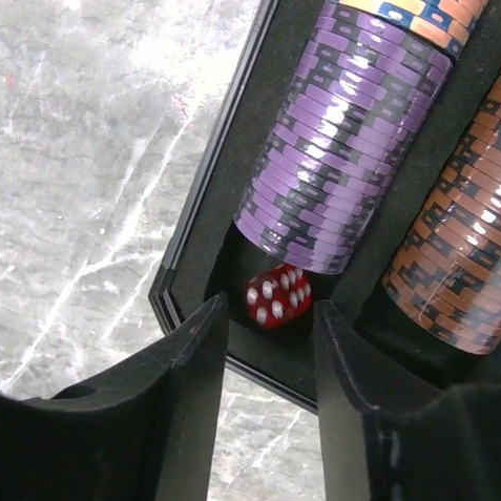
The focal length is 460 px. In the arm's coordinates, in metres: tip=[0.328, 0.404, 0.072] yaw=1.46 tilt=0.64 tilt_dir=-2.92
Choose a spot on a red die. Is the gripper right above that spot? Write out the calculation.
Red die: pixel (277, 289)
Going straight down, the gripper lands at: (270, 307)
Gap right in the image ≈ 0.002 m
Gap up in the image ≈ 0.006 m
Image right, in the arm's axes = (cos(yaw), sin(yaw)) = (cos(1.46), sin(1.46)) = (0.111, 0.994)
Image up, in the arm's axes = (-sin(yaw), cos(yaw)) = (-0.994, 0.111)
Move = gap right × image right + gap up × image up = 0.002 × (0.111, 0.994) + 0.006 × (-0.994, 0.111) = (-0.006, 0.003) m
Target = tip + move = (0.328, 0.404) + (-0.006, 0.003) = (0.322, 0.407) m
Distance to move = √((-0.006)² + 0.003²) = 0.007 m
Lined up (within 0.02 m)? 0.007 < 0.02, so yes
